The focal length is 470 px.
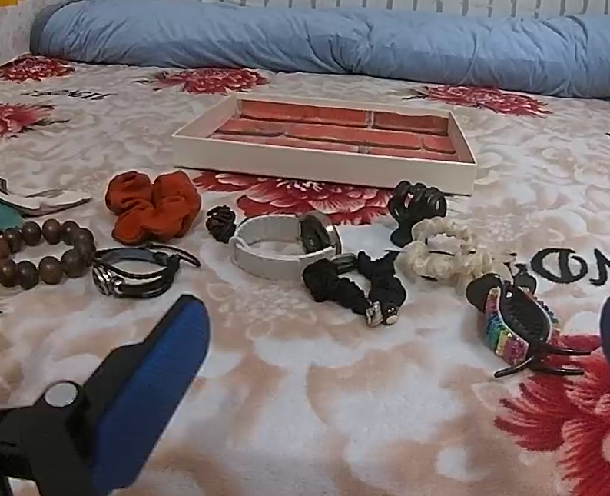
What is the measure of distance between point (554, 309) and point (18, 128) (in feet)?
2.386

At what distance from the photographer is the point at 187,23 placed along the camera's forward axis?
3.543 ft

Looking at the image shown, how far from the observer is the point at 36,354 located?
0.773ft

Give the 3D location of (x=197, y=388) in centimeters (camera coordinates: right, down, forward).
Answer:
(-5.4, 6.9, 22.0)

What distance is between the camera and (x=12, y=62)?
1.070 m

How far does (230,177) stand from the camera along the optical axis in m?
0.499

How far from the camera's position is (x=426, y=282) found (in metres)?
0.326

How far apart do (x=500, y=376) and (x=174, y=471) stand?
0.542 feet

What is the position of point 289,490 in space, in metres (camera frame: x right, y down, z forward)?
(-0.011, 0.098, 0.175)

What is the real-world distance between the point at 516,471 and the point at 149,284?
0.236 metres

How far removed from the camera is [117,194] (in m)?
0.374

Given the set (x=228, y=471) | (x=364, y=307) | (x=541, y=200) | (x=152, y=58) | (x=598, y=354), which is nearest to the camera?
(x=228, y=471)

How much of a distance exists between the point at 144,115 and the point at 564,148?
2.069 feet

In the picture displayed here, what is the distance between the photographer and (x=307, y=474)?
0.182 m

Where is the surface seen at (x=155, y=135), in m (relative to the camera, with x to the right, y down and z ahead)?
(-0.204, -0.140, 0.600)

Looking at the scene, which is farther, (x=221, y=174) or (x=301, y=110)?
(x=301, y=110)

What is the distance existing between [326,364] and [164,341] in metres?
0.152

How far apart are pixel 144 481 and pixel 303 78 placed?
936 millimetres

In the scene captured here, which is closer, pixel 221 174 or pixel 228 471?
pixel 228 471

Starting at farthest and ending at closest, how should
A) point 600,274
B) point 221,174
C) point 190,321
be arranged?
point 221,174
point 600,274
point 190,321

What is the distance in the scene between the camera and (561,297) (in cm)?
29.8

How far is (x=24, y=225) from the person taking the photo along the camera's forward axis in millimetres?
351
